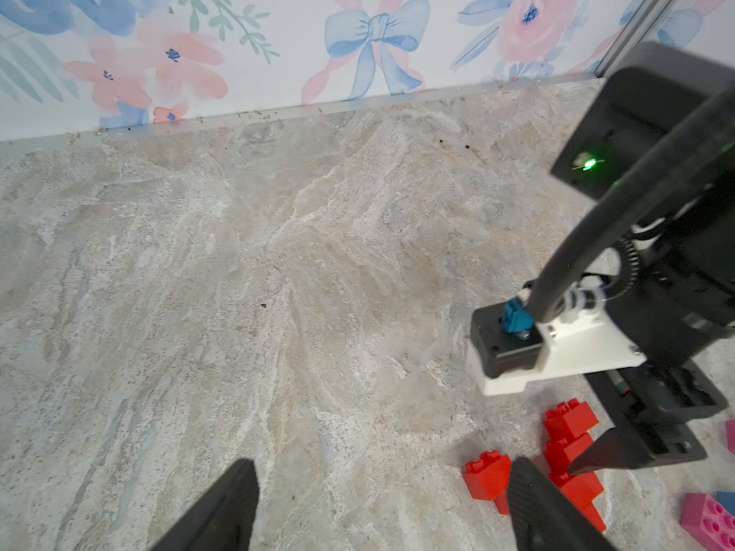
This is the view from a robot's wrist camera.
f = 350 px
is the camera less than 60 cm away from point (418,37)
Yes.
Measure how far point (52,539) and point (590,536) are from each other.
About 32.8 cm.
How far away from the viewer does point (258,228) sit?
About 36.8 cm.
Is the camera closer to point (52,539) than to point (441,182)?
Yes.
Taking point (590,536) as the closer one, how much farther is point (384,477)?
About 22.0 cm.
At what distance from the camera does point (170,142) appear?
About 39.7 cm.
